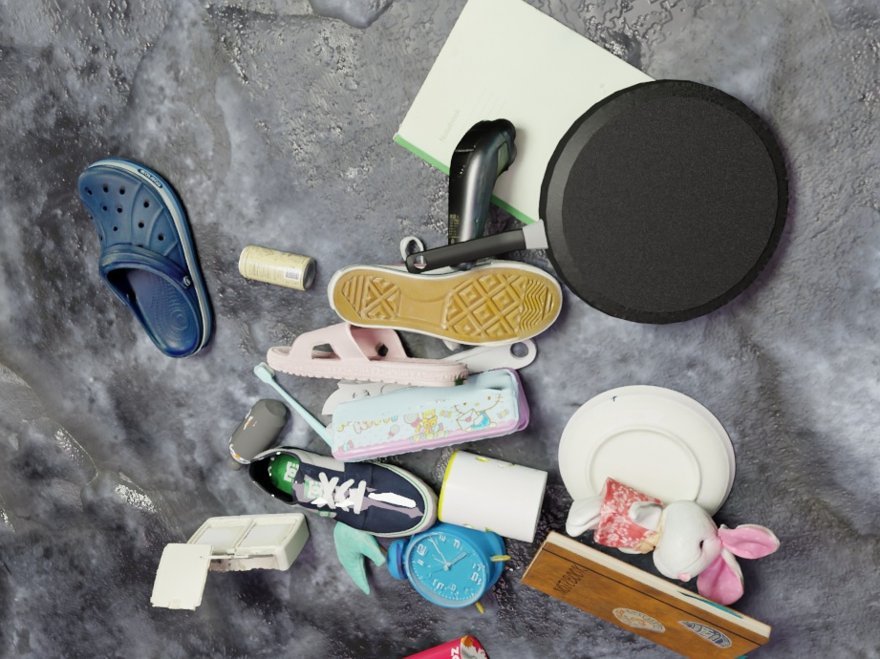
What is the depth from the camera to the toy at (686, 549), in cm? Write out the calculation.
Opposite edges: (569, 510), (742, 575)
Real span parallel to the image plane ≈ 18.8 cm
Span in pixels = √((742 − 569)² + (575 − 510)²) = 185 px
Focal length ≈ 880 px
Distance = focal length × real span / span in pixels = 880 × 18.8 / 185 = 89.4 cm
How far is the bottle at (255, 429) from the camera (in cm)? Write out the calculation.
Opposite edges: (280, 401), (232, 467)
Real span parallel to the image plane ≈ 10.1 cm
Span in pixels = √((280 − 232)² + (467 − 401)²) = 82 px
Distance = focal length × real span / span in pixels = 880 × 10.1 / 82 = 108.4 cm
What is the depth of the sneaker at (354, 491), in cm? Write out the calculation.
Opposite edges: (254, 457), (435, 518)
Real span parallel to the image plane ≈ 22.2 cm
Span in pixels = √((435 − 254)² + (518 − 457)²) = 191 px
Distance = focal length × real span / span in pixels = 880 × 22.2 / 191 = 102.3 cm
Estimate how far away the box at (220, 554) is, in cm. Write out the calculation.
Opposite edges: (152, 589), (307, 522)
Real span parallel to the image plane ≈ 20.4 cm
Span in pixels = √((307 − 152)² + (589 − 522)²) = 169 px
Distance = focal length × real span / span in pixels = 880 × 20.4 / 169 = 106.2 cm
